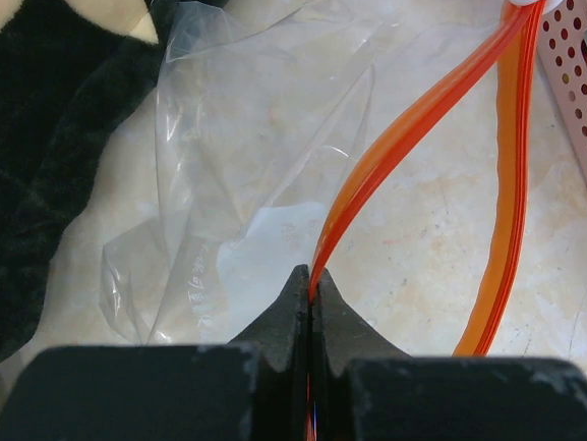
- pixel 455,129 z-depth: 0.326 m.
- pixel 157,23 distance from viewpoint: 0.266 m.
- range offset pixel 406,31 behind pixel 9,261: 0.056 m.
- pixel 432,149 camera distance: 0.326 m.
